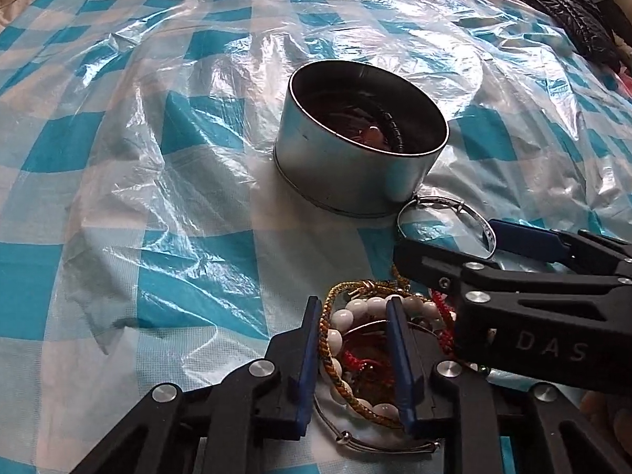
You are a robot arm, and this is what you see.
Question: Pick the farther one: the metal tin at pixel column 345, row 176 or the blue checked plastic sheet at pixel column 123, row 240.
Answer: metal tin

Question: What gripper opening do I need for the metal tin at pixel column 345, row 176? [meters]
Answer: 0.084

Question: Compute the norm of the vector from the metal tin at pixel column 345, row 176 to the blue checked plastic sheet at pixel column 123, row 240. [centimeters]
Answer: 11.3

